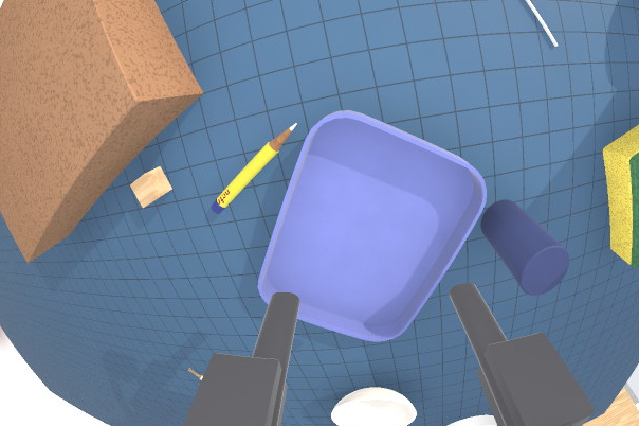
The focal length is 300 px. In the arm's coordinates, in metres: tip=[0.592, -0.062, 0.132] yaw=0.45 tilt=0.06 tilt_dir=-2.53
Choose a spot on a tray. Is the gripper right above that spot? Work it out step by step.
Tray: at (369, 226)
Where the gripper would land: (372, 227)
Gap right in the picture ~ -0.002 m
Gap up in the picture ~ 0.001 m
Picture right, in the arm's axes = (cos(yaw), sin(yaw)) = (cos(0.45), sin(0.45)) = (0.900, 0.435)
Picture up, in the arm's axes = (-sin(yaw), cos(yaw)) = (-0.435, 0.900)
Move = gap right * picture right + gap up * picture up = -0.002 * (0.900, 0.435) + 0.001 * (-0.435, 0.900) = (-0.002, 0.000) m
Target = tip + move = (0.592, -0.062) + (-0.002, 0.000) = (0.590, -0.062) m
Distance to move = sqrt((-0.002)**2 + 0.000**2) = 0.002 m
Lined up (within 0.02 m)? 0.002 < 0.02, so yes
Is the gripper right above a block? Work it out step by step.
Block: at (150, 187)
Where the gripper would land: (372, 227)
Gap right in the picture ~ -0.151 m
Gap up in the picture ~ 0.034 m
Picture right, in the arm's axes = (cos(yaw), sin(yaw)) = (cos(0.45), sin(0.45)) = (0.900, 0.435)
Picture up, in the arm's axes = (-sin(yaw), cos(yaw)) = (-0.435, 0.900)
Move = gap right * picture right + gap up * picture up = -0.151 * (0.900, 0.435) + 0.034 * (-0.435, 0.900) = (-0.151, -0.035) m
Target = tip + move = (0.592, -0.062) + (-0.151, -0.035) = (0.441, -0.097) m
Distance to move = sqrt((-0.151)**2 + (-0.035)**2) = 0.155 m
Lined up (within 0.02 m)? 0.155 >= 0.02, so no
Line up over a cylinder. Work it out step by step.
Cylinder: at (525, 247)
Where the gripper would land: (372, 227)
Gap right in the picture ~ 0.080 m
Gap up in the picture ~ 0.011 m (as if seen from straight overhead; perspective puts the point's pixel below the landing spot)
Picture right, in the arm's axes = (cos(yaw), sin(yaw)) = (cos(0.45), sin(0.45)) = (0.900, 0.435)
Picture up, in the arm's axes = (-sin(yaw), cos(yaw)) = (-0.435, 0.900)
Move = gap right * picture right + gap up * picture up = 0.080 * (0.900, 0.435) + 0.011 * (-0.435, 0.900) = (0.067, 0.045) m
Target = tip + move = (0.592, -0.062) + (0.067, 0.045) = (0.659, -0.017) m
Distance to move = sqrt(0.067**2 + 0.045**2) = 0.081 m
Lined up already (within 0.02 m)? 0.081 >= 0.02, so no
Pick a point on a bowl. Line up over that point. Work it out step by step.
Bowl: at (373, 410)
Where the gripper would land: (372, 227)
Gap right in the picture ~ 0.005 m
Gap up in the picture ~ -0.234 m
Picture right, in the arm's axes = (cos(yaw), sin(yaw)) = (cos(0.45), sin(0.45)) = (0.900, 0.435)
Picture up, in the arm's axes = (-sin(yaw), cos(yaw)) = (-0.435, 0.900)
Move = gap right * picture right + gap up * picture up = 0.005 * (0.900, 0.435) + (-0.234) * (-0.435, 0.900) = (0.106, -0.208) m
Target = tip + move = (0.592, -0.062) + (0.106, -0.208) = (0.698, -0.270) m
Distance to move = sqrt(0.106**2 + (-0.208)**2) = 0.233 m
Lined up already (within 0.02 m)? 0.233 >= 0.02, so no
